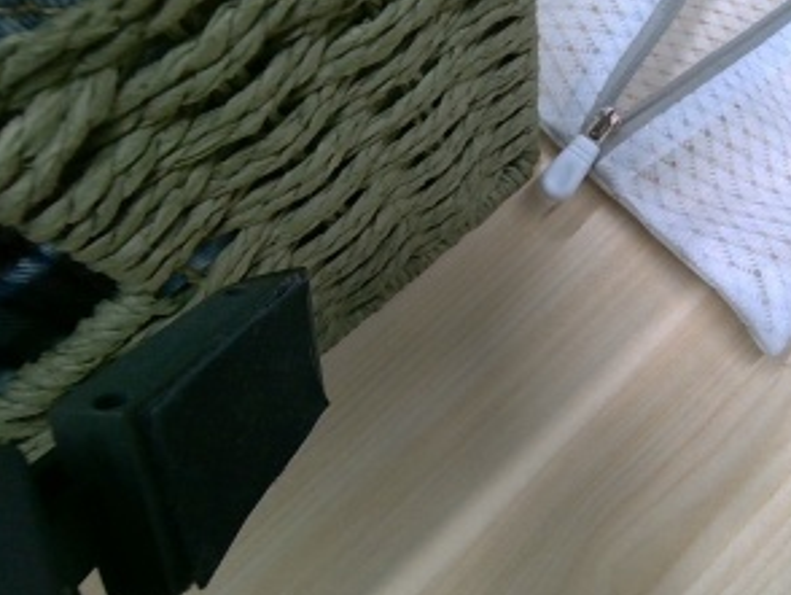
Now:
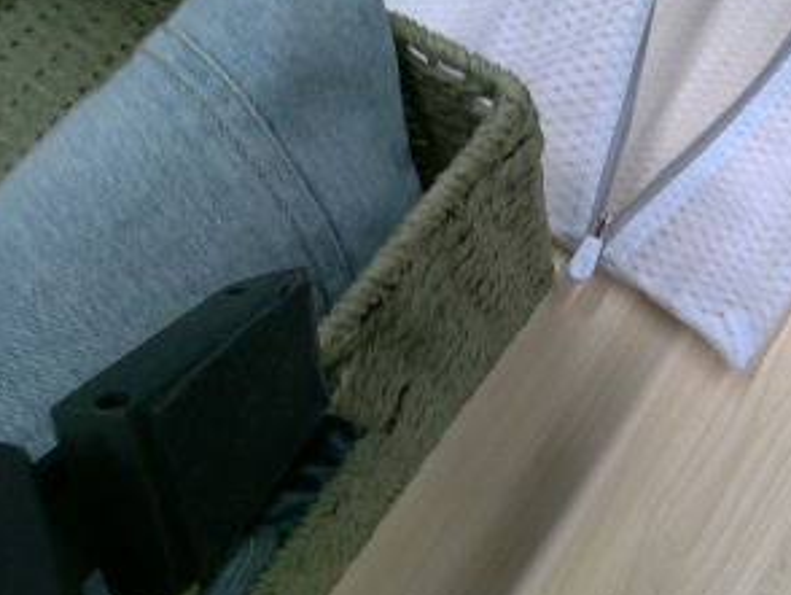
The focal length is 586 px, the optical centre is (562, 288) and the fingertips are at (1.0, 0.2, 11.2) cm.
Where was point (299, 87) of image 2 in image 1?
out of view
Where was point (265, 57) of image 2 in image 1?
out of view
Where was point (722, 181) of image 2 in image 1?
[781, 89]
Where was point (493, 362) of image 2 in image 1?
[422, 265]
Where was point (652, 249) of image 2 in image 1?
[670, 170]
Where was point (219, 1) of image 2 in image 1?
out of view
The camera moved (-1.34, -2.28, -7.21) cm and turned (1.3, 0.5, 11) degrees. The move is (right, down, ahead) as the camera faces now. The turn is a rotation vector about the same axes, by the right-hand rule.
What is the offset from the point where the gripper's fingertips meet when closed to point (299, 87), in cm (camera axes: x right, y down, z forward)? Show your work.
Match in image 1: out of view, so can't triangulate
Estimated depth ~ 12.5 cm
Right of the camera = (x - centre x) * depth / focal length = (299 - 562) * 12.5 / 586 = -5.6 cm
Down from the camera = (y - centre y) * depth / focal length = (87 - 288) * 12.5 / 586 = -4.3 cm
Offset = (right, down, depth) - fingertips = (-5.6, -4.3, 12.5) - (1.0, 0.2, 11.2) = (-6.6, -4.5, 1.3) cm
Is that point where the fingertips would close? no
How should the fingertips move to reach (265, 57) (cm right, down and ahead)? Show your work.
Match in image 1: out of view, so can't triangulate
Estimated depth ~ 11.9 cm
Right of the camera = (x - centre x) * depth / focal length = (265 - 562) * 11.9 / 586 = -6.0 cm
Down from the camera = (y - centre y) * depth / focal length = (57 - 288) * 11.9 / 586 = -4.7 cm
Offset = (right, down, depth) - fingertips = (-6.0, -4.7, 11.9) - (1.0, 0.2, 11.2) = (-7.0, -4.9, 0.7) cm
Is that point where the fingertips would close? no
